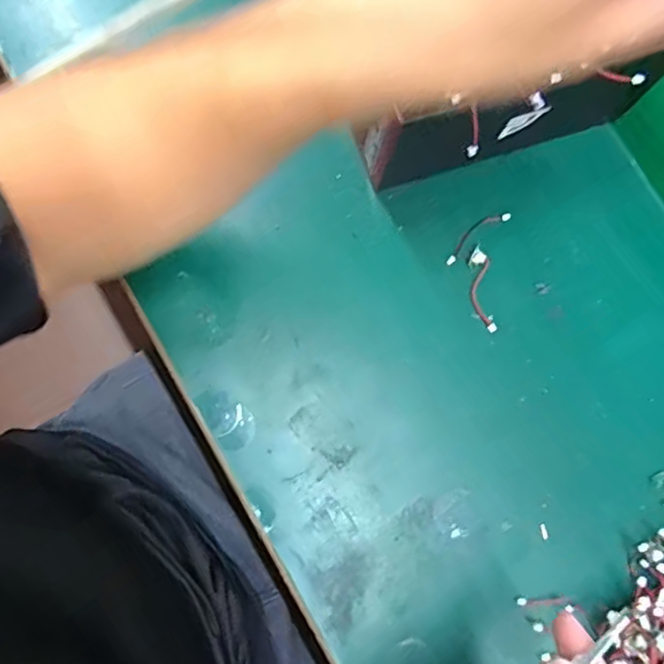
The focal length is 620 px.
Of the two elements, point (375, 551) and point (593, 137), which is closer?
point (375, 551)

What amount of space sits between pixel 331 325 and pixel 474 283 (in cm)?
9.9

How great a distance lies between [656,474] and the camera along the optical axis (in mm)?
399

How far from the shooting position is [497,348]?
409 mm

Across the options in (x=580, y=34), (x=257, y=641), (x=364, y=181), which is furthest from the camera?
(x=257, y=641)

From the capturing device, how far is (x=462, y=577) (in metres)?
0.380

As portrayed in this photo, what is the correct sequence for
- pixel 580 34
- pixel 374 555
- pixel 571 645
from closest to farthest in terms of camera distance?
pixel 580 34, pixel 571 645, pixel 374 555

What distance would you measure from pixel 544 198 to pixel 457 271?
8.0 cm

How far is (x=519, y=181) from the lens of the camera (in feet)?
1.413

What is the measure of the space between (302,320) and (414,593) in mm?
185

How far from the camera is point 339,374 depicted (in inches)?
15.74

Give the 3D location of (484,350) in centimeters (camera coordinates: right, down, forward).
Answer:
(10.0, 1.2, 40.8)

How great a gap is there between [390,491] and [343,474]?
3.2 cm

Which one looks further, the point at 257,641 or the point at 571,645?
the point at 257,641

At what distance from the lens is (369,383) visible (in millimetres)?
399

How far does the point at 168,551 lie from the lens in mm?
449

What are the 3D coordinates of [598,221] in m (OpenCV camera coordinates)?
(0.179, -0.074, 0.429)

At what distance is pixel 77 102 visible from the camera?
0.904 ft

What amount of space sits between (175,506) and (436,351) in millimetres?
242

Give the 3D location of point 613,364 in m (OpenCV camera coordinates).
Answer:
(0.184, 0.022, 0.413)

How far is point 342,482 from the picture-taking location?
38.5 cm

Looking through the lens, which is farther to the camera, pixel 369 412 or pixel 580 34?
pixel 369 412

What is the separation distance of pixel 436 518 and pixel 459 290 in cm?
14.8
